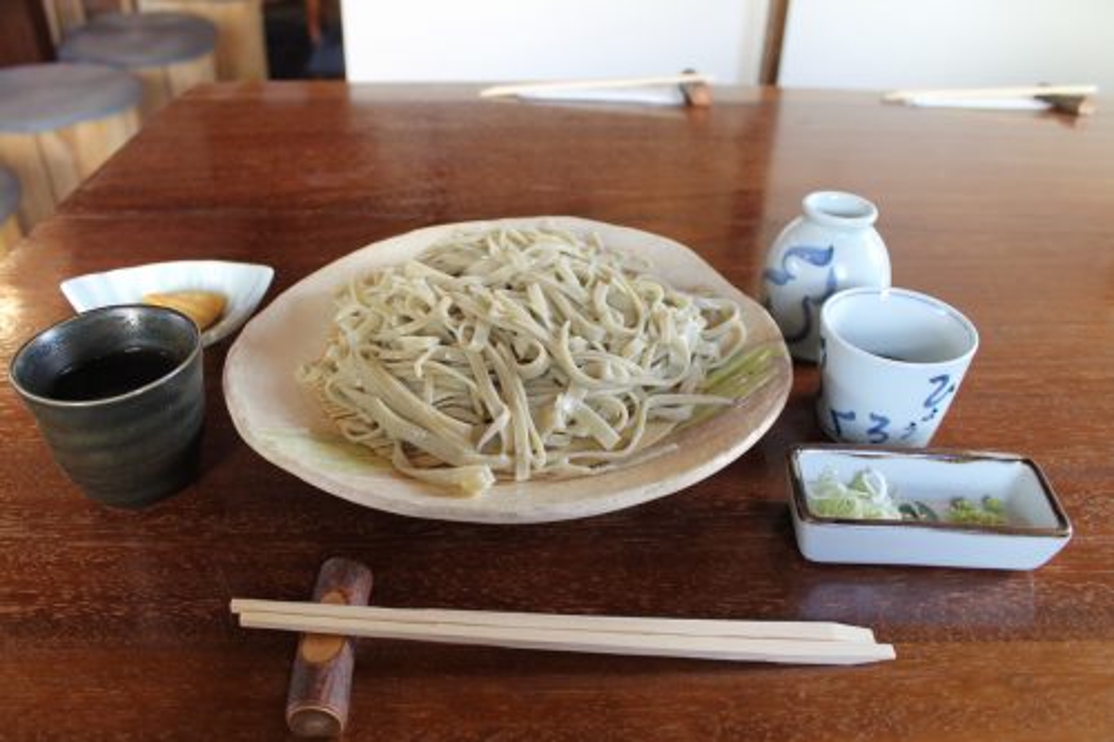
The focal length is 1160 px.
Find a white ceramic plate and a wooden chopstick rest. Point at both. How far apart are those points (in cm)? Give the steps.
White ceramic plate: at (506, 502), depth ≈ 40.5 cm
Wooden chopstick rest: at (326, 658), depth ≈ 37.2 cm
Difference in the image plane ≈ 7.3 cm
Depth difference = 40.5 − 37.2 = 3.3 cm
Total distance = √(difference in the image plane² + depth difference²) = √(7.3² + 3.3²) = 8.0 cm
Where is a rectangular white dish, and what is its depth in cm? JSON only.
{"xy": [932, 489], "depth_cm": 43.8}
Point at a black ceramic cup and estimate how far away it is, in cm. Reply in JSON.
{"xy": [119, 399], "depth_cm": 40.6}
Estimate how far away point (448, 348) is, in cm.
47.9
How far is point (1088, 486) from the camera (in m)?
0.462
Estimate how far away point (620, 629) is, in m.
0.382
